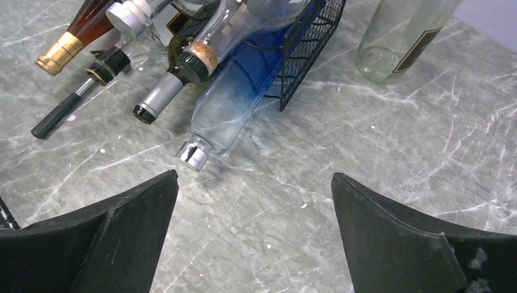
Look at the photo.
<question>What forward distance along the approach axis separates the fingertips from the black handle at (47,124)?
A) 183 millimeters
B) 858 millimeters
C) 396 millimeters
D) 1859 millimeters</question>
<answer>A</answer>
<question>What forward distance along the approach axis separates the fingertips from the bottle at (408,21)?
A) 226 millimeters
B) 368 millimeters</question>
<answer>A</answer>
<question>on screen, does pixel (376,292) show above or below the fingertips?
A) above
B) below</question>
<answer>B</answer>
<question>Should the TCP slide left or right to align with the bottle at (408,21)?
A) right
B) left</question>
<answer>A</answer>
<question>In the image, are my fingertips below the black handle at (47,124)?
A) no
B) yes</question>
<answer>B</answer>
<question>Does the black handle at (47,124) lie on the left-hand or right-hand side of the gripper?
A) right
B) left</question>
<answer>B</answer>
